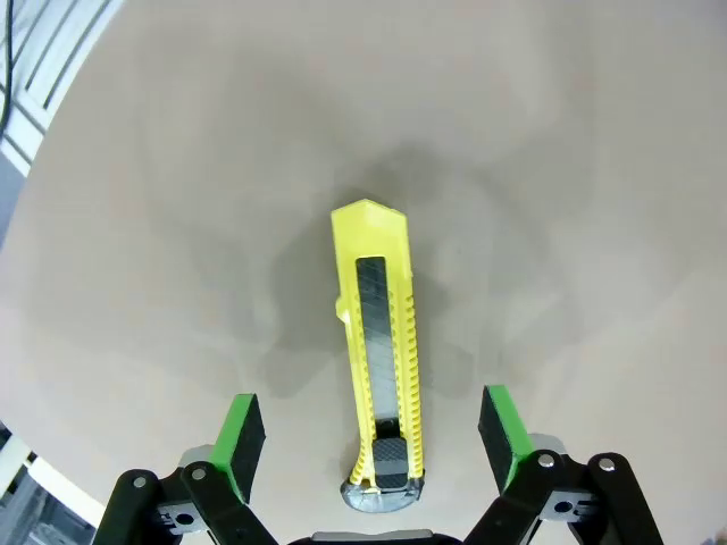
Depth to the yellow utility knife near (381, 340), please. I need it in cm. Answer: About 14.2 centimeters.
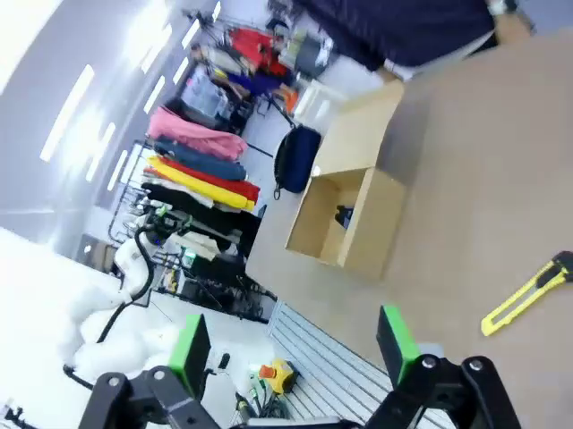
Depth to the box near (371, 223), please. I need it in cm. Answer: About 53.5 centimeters.
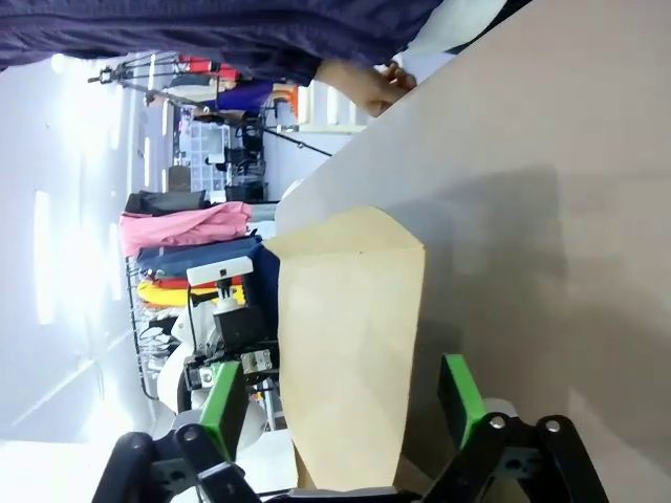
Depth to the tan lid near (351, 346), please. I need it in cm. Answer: About 18.0 centimeters.
